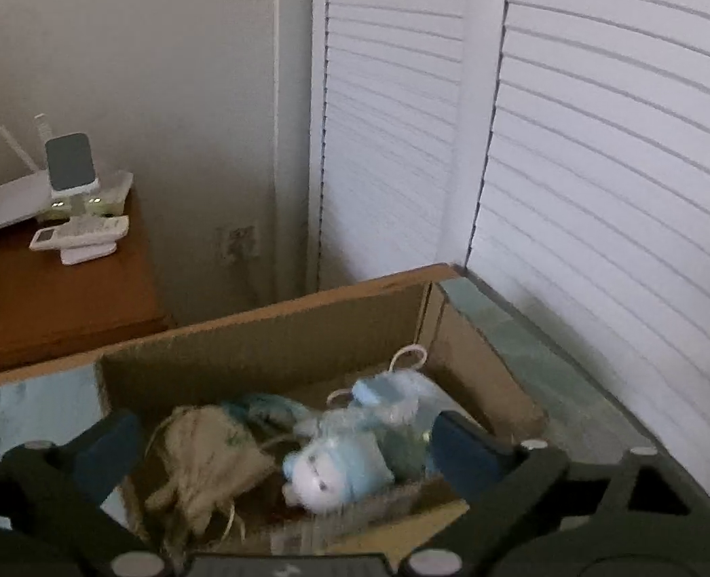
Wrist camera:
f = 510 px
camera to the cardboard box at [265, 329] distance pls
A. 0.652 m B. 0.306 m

B

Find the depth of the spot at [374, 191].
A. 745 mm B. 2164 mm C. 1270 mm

A

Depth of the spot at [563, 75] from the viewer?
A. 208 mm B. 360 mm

B

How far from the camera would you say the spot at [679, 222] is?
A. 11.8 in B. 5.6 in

A

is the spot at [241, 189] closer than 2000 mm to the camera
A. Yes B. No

A

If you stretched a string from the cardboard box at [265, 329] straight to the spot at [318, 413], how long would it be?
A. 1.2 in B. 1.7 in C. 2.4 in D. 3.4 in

C

